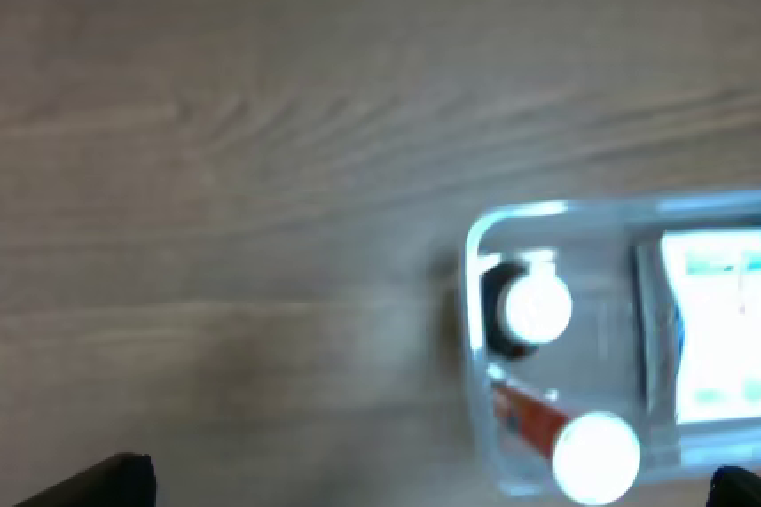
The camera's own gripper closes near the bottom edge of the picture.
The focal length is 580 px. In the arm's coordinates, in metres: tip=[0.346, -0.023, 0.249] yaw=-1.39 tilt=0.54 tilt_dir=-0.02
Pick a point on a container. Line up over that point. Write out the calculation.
Container: pixel (577, 236)
Spot straight below the gripper: (377, 368)
Offset right in the picture ≈ 0.127 m
Offset up in the picture ≈ 0.084 m
Picture right, in the arm's axes = (cos(yaw), sin(yaw)) = (cos(-1.39), sin(-1.39)) = (0.180, -0.984)
Picture up, in the arm's axes = (-sin(yaw), cos(yaw)) = (0.984, 0.180)
Move = offset right × picture right + offset up × picture up = 0.127 × (0.180, -0.984) + 0.084 × (0.984, 0.180) = (0.106, -0.110) m
New position = tip + move = (0.346, -0.023) + (0.106, -0.110) = (0.452, -0.133) m
Length of the move = √(0.106² + (-0.110)²) = 0.153 m
Lined up before the move (within 0.02 m)? 0.153 ≥ 0.02, so no
